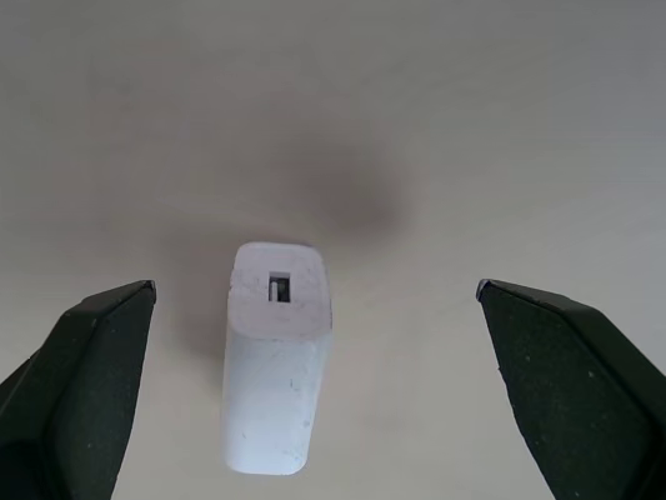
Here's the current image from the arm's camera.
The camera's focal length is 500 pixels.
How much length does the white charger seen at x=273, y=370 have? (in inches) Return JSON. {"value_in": 2.0}
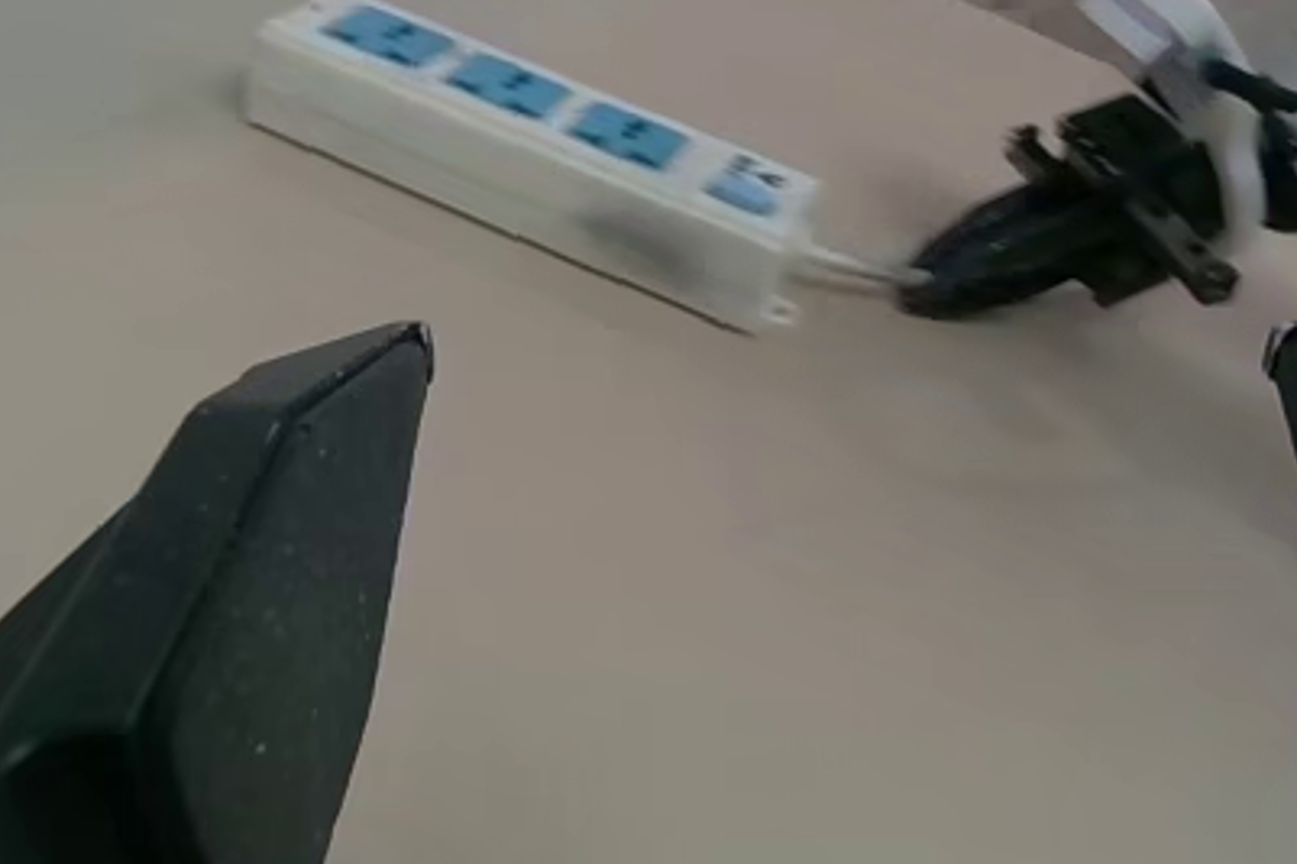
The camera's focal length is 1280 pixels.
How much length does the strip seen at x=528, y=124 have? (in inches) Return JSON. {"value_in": 7.0}
